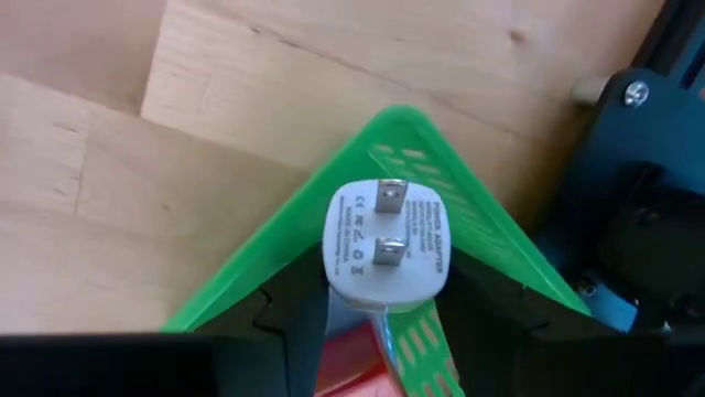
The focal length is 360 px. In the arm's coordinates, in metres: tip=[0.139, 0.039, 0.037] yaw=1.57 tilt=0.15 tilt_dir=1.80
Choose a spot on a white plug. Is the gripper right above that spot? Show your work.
White plug: pixel (384, 248)
Going straight down, the gripper lands at: (386, 259)
Gap right in the picture: about -0.006 m
Gap up in the picture: about 0.016 m
Picture right, in the arm's axes = (cos(yaw), sin(yaw)) = (cos(1.57), sin(1.57)) = (0.001, 1.000)
Picture up, in the arm's axes = (-sin(yaw), cos(yaw)) = (-1.000, 0.001)
Move = gap right * picture right + gap up * picture up = -0.006 * (0.001, 1.000) + 0.016 * (-1.000, 0.001) = (-0.016, -0.006) m
Goal = tip + move = (0.139, 0.039) + (-0.016, -0.006) = (0.123, 0.033) m
Length of the move = sqrt((-0.016)^2 + (-0.006)^2) = 0.017 m
Lined up (within 0.02 m)? 0.017 < 0.02, so yes
